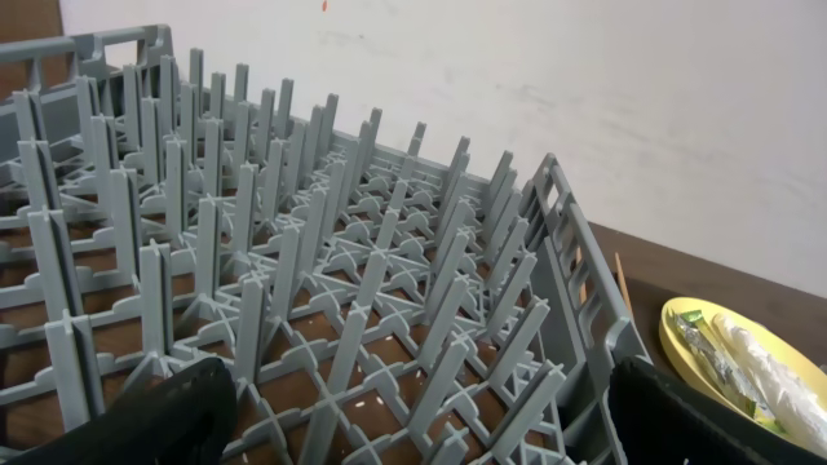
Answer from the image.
Tell me the along-axis distance from the gripper's tips to the grey dish rack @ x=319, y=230. Measure in m. Round it. Return JSON.
Answer:
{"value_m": 0.21}
Is the tool tip left of the grey dish rack? Return JSON.
Answer:
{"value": false}
